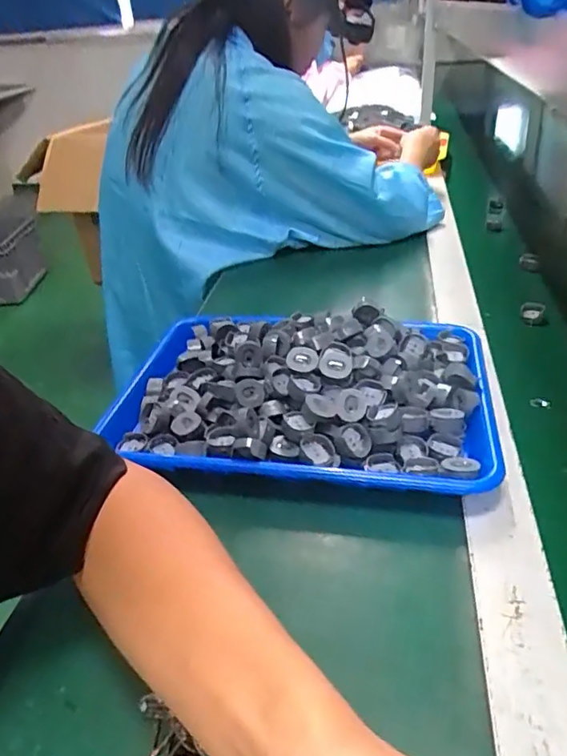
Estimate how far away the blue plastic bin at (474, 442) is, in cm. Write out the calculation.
Edges: (97, 424), (498, 434)
Real span ≈ 36.8 cm
Apparent span = √((498 − 97)² + (434 − 424)²) = 401 px
Focal length ≈ 580 px
Distance = focal length × real span / apparent span = 580 × 36.8 / 401 = 53.2 cm
